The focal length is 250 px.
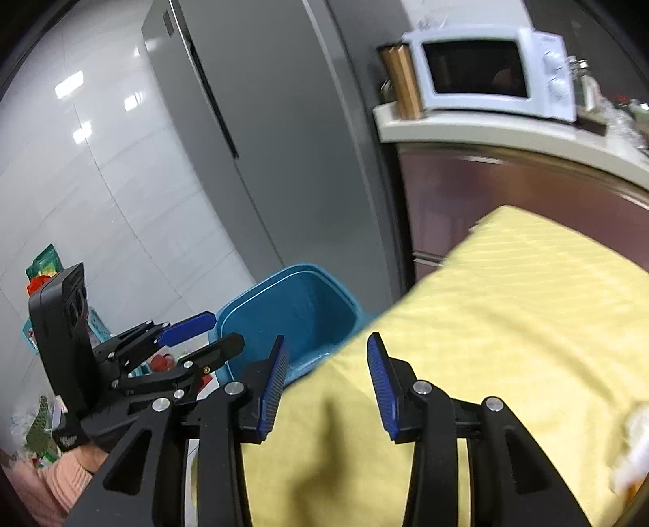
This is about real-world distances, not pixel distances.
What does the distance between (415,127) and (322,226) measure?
1.316 ft

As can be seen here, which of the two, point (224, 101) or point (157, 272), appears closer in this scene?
point (224, 101)

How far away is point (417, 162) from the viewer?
50.9 cm

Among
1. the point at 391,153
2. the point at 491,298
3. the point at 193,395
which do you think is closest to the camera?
the point at 193,395

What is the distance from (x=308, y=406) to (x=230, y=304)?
0.841 feet

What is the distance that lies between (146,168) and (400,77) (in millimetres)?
1114

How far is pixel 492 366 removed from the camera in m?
0.144

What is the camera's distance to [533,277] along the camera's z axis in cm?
17.8

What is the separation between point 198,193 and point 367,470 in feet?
4.299

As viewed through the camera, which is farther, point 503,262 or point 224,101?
point 224,101

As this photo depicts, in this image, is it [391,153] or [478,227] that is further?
[391,153]

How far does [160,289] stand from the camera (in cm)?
107.9

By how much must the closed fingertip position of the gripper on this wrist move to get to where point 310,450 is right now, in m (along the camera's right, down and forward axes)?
(-0.012, 0.080, 0.012)

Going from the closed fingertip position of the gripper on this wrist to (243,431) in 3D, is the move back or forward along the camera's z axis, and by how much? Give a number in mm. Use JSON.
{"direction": "back", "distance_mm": 66}

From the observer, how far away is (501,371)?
138 mm

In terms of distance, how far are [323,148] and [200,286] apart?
104.9 cm

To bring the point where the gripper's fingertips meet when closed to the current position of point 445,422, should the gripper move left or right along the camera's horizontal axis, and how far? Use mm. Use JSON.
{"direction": "right", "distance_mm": 33}

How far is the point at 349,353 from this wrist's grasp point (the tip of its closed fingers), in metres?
0.071

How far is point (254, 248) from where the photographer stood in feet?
3.852

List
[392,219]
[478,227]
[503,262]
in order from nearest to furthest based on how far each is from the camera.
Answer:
[503,262] < [478,227] < [392,219]

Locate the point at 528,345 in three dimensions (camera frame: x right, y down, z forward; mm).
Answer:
(156, 50, 140)

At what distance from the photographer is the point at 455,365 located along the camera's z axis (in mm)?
157

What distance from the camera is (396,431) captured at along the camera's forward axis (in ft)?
0.206

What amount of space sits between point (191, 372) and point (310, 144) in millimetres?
569

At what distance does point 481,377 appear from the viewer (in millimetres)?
142

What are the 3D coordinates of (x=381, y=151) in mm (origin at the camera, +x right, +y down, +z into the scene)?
(137, -318, 545)

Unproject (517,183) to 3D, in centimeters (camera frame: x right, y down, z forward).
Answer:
(39.7, -20.2, 37.3)
